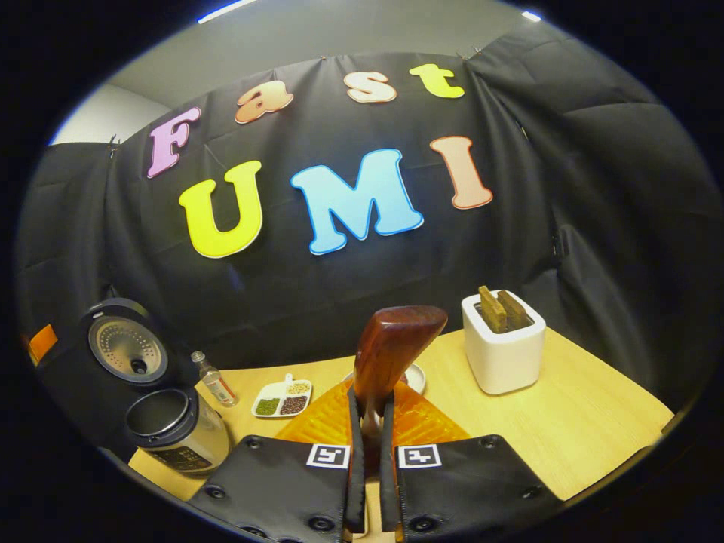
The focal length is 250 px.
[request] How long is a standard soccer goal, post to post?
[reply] A standard soccer goal is 7.32 meters (8 yards) wide between the posts.
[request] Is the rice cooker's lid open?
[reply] Yes, it's open.
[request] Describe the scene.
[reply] A black gripper holds a reddish-brown wooden object over a light wooden table. On the table are an open rice cooker, a small clear bottle, a divided white dish of grains or beans, and a white toaster with bread sticking out. Behind it, colorful letters hang on a black curtain.
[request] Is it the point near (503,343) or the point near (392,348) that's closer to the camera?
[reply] point near (392,348)
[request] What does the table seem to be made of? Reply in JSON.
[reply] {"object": "table", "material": "wood"}
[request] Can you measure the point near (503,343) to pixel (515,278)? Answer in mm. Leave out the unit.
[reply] 595
